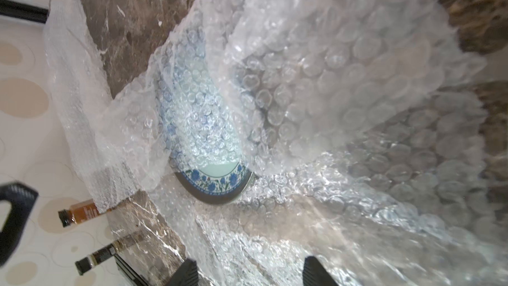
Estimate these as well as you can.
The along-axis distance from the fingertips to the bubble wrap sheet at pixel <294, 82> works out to 38 millimeters.
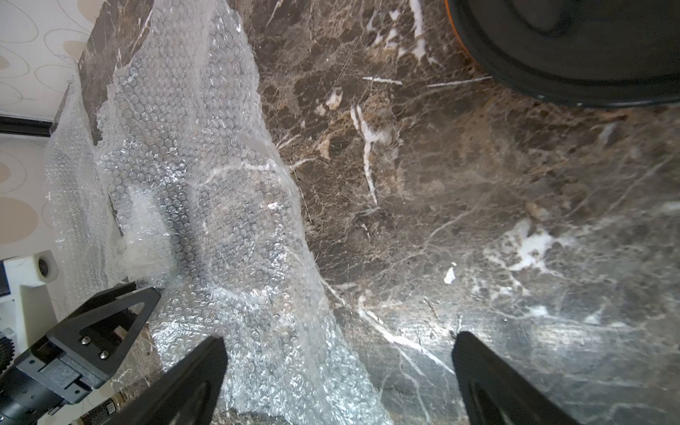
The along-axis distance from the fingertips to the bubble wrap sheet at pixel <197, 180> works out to 215 millimeters.
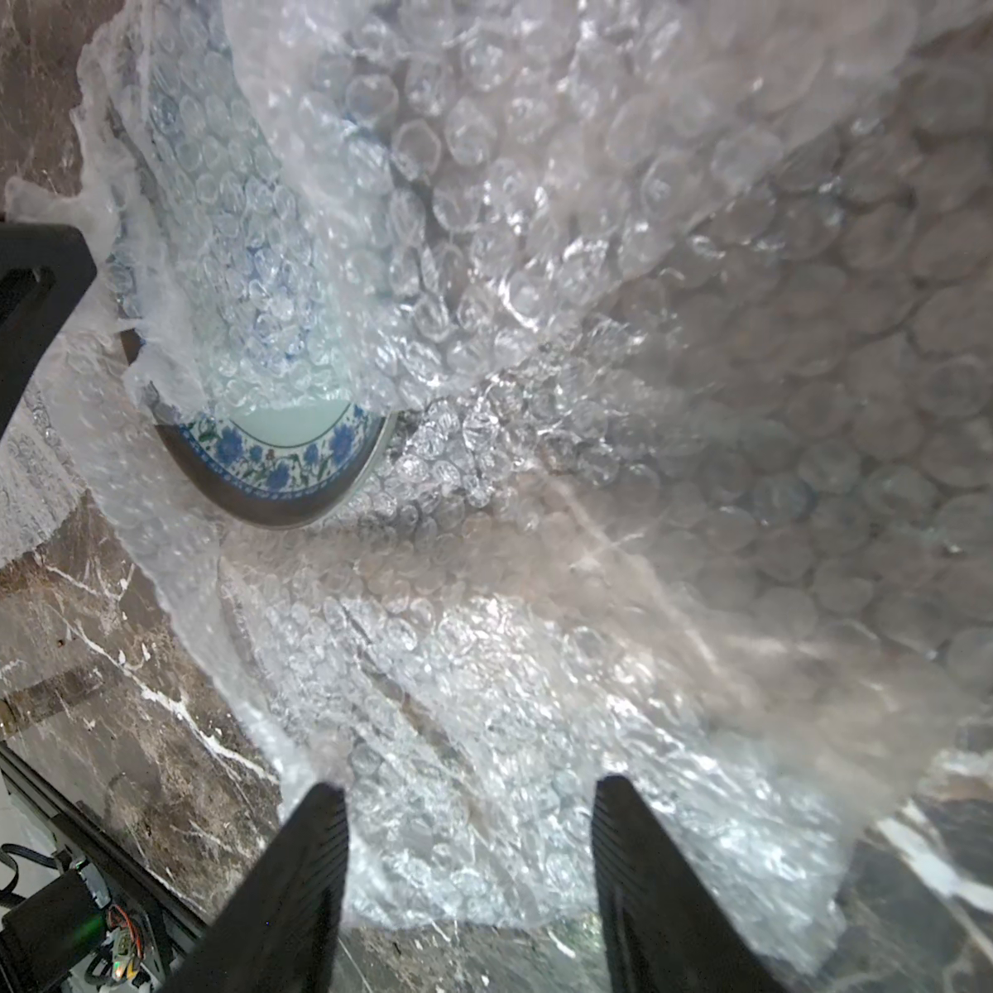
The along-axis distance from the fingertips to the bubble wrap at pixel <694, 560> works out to 43 millimeters.
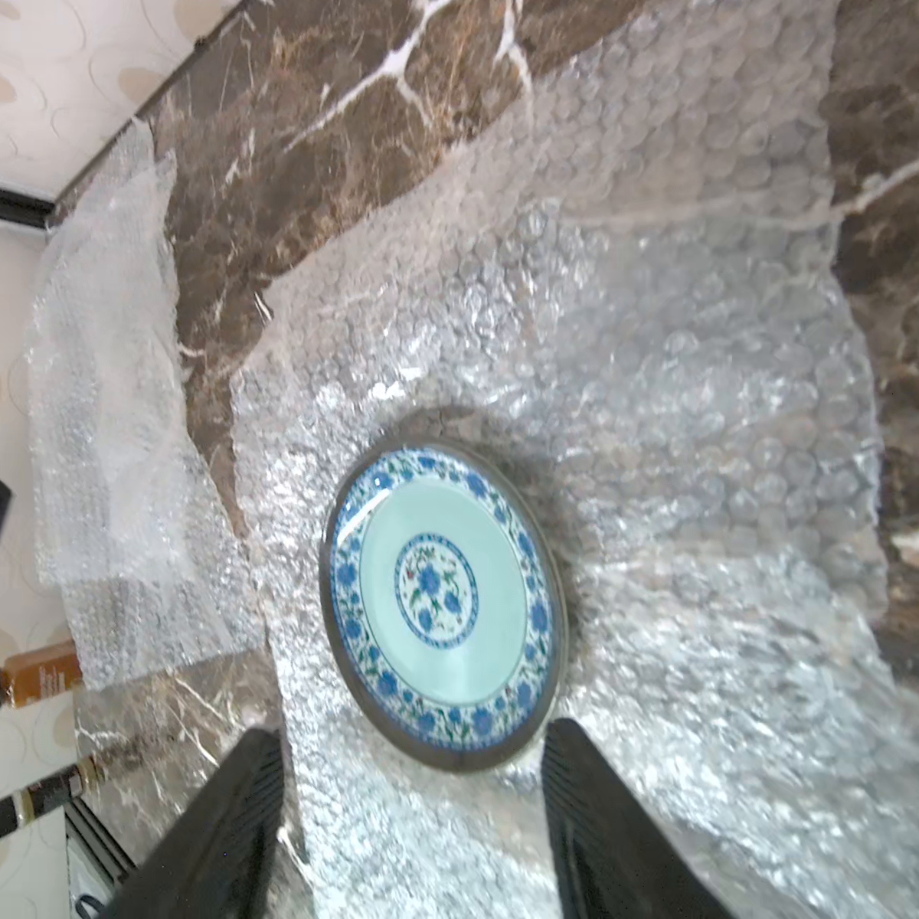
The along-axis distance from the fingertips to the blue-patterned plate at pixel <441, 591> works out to 145 millimeters.
